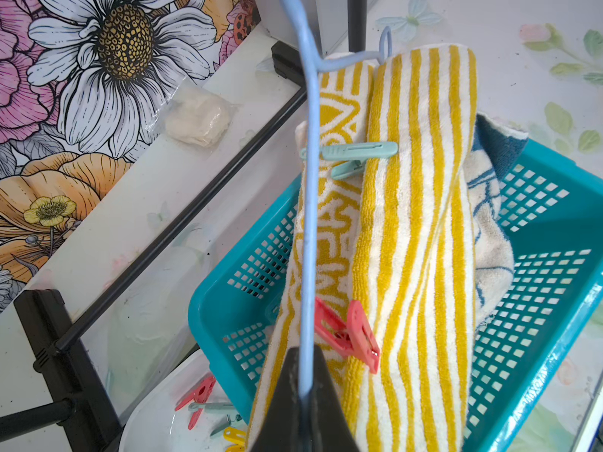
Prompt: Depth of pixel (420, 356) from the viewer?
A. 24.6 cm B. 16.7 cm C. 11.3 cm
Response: B

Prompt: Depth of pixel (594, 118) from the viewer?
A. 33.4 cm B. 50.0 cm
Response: A

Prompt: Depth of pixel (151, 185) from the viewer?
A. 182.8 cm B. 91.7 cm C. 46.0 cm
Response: C

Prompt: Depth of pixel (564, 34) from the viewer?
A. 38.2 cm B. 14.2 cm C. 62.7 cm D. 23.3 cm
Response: A

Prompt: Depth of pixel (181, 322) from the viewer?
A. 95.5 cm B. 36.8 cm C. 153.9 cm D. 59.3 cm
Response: B

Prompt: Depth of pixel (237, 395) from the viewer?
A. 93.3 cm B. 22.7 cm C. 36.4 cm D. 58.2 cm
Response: B

